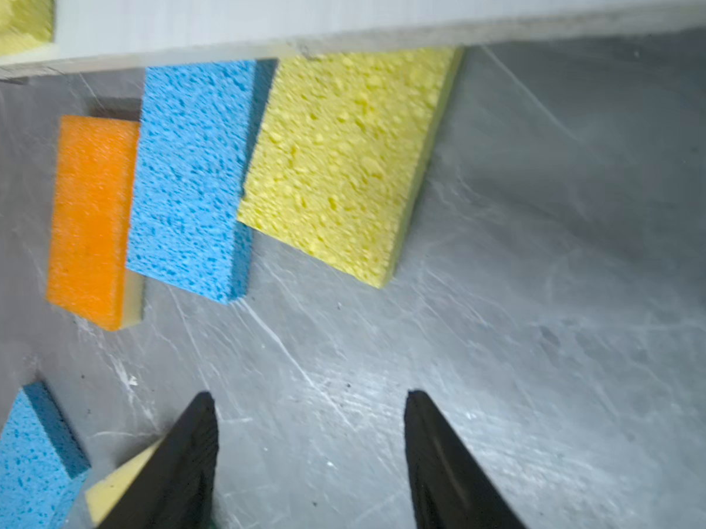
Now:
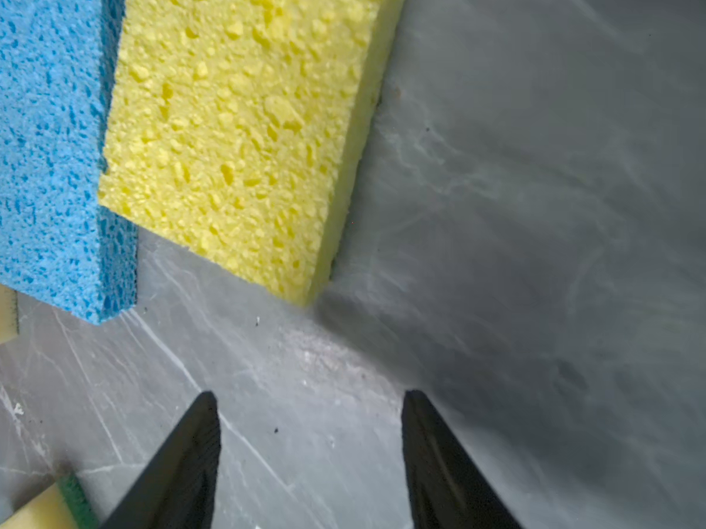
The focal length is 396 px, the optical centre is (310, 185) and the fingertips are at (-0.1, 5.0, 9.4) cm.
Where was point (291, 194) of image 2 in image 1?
[375, 216]
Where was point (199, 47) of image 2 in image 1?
[318, 125]
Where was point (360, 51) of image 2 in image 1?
[421, 135]
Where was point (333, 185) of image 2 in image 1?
[402, 211]
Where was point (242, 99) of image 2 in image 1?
[345, 157]
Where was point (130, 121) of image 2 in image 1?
[266, 167]
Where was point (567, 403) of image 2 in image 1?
[548, 354]
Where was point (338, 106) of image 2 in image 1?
[407, 165]
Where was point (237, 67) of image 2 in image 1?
[343, 138]
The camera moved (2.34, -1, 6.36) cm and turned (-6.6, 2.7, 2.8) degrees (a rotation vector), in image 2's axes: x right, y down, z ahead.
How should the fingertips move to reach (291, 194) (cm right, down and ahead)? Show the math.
Same point in image 1: (375, 216)
Lens distortion: small
Corrected for the turn = (375, 216) rotated by (6.6, -2.7, -2.8) degrees = (356, 168)
Disparity in x = 356 − 291 = 65 px
Pixels from centre = 356 − 310 = 46 px
Depth = (focal length × move right − pixels from centre × move ahead) ÷ disparity = (396 × 2.34 − 46 × 6.36) ÷ 65 = (926.64 − 292.56) ÷ 65 = 634.08 ÷ 65 = 9.8 cm
Right of the camera = (x − centre x) × depth ÷ focal length = (291 − 310) × 9.8 ÷ 396 = -0.5 cm
Down from the camera = (y − centre y) × depth ÷ focal length = (194 − 185) × 9.8 ÷ 396 = 0.2 cm
From the fingertips = (right, down, depth) − fingertips = (-0.5, 0.2, 9.8) − (-0.1, 5.0, 9.4) = (-0.4, -4.8, 0.4) cm
Between the fingers? no
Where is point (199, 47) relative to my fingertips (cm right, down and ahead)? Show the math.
Same point in image 1: (318, 125)
Lens distortion: small
Corrected for the turn = (318, 125) rotated by (6.6, -2.7, -2.8) degrees = (295, 77)
Disparity in x = 295 − 199 = 96 px
Pixels from centre = 295 − 310 = -15 px
Depth = (focal length × move right − pixels from centre × move ahead) ÷ disparity = (396 × 2.34 − (-15) × 6.36) ÷ 96 = (926.64 − (-95.4)) ÷ 96 = 1022.04 ÷ 96 = 10.6 cm
Right of the camera ≈ -3.0 cm
Down from the camera ≈ -3.5 cm
From the fingertips = (right, down, depth) − fingertips = (-3.0, -3.5, 10.6) − (-0.1, 5.0, 9.4) = (-2.9, -8.5, 1.2) cm
Between the fingers? no
